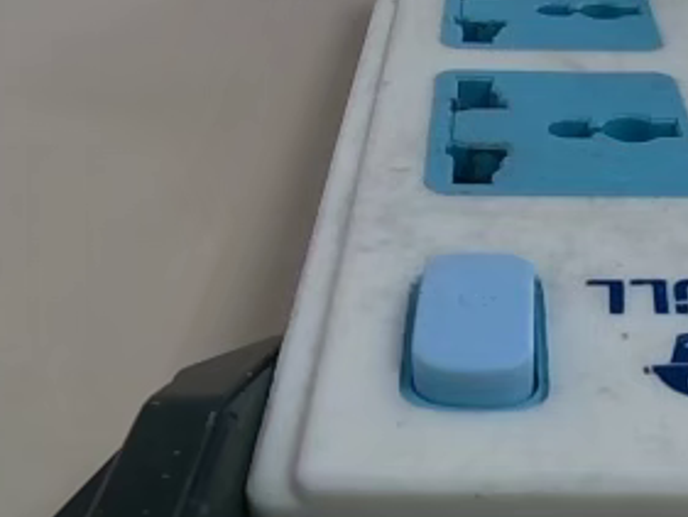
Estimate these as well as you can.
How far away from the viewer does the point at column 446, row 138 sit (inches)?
Close to 4.7 inches.

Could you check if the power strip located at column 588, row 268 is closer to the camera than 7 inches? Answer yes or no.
Yes

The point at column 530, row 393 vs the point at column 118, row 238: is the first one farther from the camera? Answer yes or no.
No

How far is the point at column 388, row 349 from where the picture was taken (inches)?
3.4 inches or so.

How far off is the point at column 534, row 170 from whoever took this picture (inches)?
Depth: 4.4 inches.

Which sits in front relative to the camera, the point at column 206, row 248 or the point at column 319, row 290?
The point at column 319, row 290 is the nearer one.

